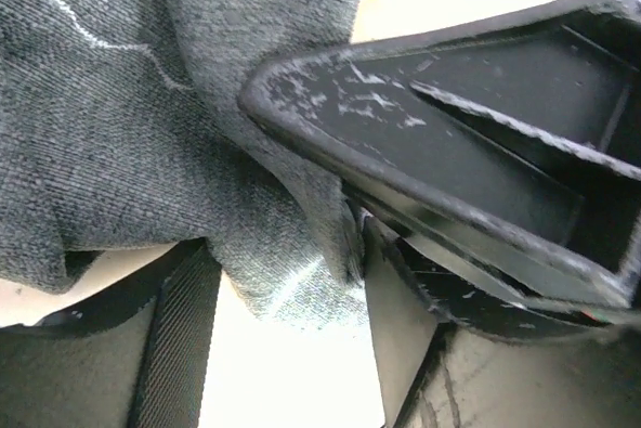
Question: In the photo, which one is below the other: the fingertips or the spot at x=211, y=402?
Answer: the spot at x=211, y=402

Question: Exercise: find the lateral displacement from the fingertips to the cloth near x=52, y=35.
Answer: 5.0 cm left

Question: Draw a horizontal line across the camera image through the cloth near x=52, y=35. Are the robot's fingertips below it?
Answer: yes

